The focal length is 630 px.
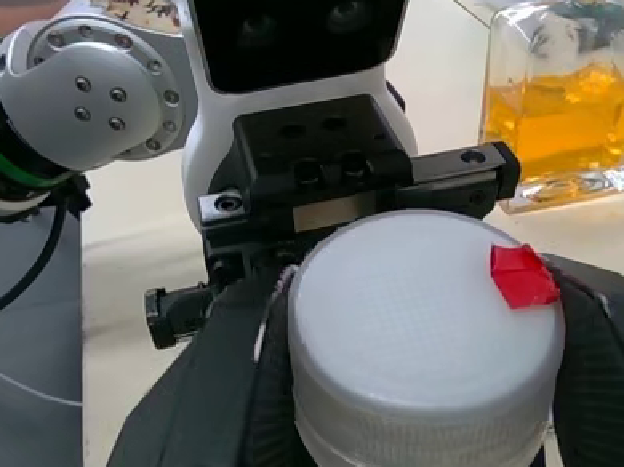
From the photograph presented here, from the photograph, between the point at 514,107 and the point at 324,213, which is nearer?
the point at 324,213

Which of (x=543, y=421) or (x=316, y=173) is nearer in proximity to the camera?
(x=543, y=421)

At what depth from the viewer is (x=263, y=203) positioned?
12.6 centimetres

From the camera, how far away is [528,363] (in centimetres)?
7.3

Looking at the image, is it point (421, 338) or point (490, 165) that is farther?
point (490, 165)

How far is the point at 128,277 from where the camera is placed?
36.7cm

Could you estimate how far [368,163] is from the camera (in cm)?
13.0

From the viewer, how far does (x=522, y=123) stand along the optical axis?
1.183 feet

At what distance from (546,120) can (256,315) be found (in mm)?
328

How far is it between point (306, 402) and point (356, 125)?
71 millimetres

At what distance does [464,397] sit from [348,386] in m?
0.014

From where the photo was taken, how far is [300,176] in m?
0.129

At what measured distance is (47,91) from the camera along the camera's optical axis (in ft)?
0.707

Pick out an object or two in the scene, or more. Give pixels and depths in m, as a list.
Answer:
- cap (424, 323): 0.078 m

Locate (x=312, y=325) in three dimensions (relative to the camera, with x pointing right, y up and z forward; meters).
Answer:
(0.000, -0.012, 0.082)

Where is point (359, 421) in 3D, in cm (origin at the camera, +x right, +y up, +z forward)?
(0.6, -2.3, 7.7)

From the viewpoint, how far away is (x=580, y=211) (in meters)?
0.396

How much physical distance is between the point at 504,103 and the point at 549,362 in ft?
1.049
